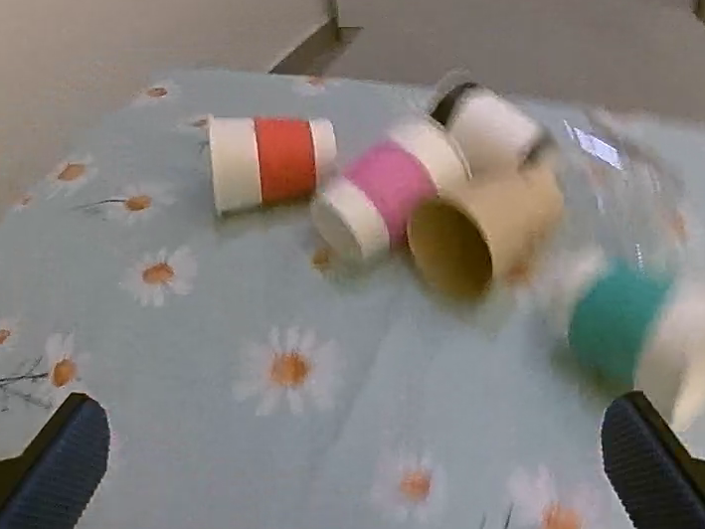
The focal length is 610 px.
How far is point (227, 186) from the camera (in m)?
0.428
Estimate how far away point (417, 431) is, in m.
0.306
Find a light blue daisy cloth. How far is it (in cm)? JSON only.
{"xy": [354, 499], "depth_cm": 27.8}
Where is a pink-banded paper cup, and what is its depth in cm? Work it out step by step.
Pixel: (359, 212)
Edge pixels: (328, 244), (451, 140)
Size in the image = sqrt((451 - 328)**2 + (244 - 140)**2) = 161 px
Physical size ~ 10.5 cm
Depth = focal length * physical size / size in the image = 610 * 10.5 / 161 = 39.8 cm
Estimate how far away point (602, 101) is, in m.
0.622
